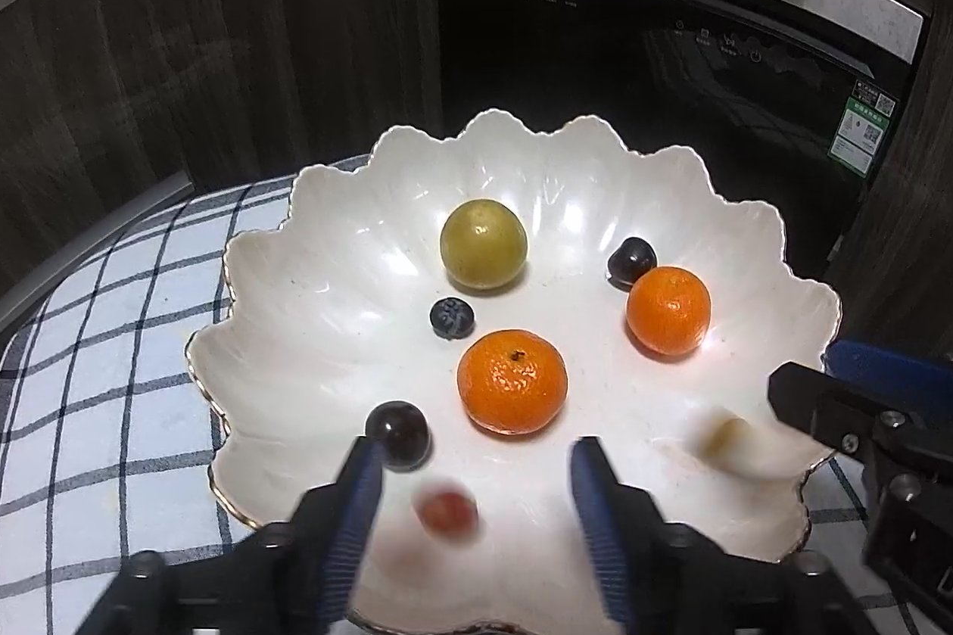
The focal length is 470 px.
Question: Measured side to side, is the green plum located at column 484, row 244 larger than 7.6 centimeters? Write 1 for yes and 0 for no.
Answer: 0

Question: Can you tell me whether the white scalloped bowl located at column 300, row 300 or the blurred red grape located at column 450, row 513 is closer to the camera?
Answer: the blurred red grape

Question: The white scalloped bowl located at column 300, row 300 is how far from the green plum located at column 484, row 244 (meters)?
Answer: ~0.100 meters

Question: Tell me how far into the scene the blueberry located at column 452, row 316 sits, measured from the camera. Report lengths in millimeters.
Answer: ~236 millimeters

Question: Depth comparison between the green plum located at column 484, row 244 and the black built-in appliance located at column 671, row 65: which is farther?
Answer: the black built-in appliance

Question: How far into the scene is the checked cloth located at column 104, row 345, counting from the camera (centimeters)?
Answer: ~24.4 centimeters

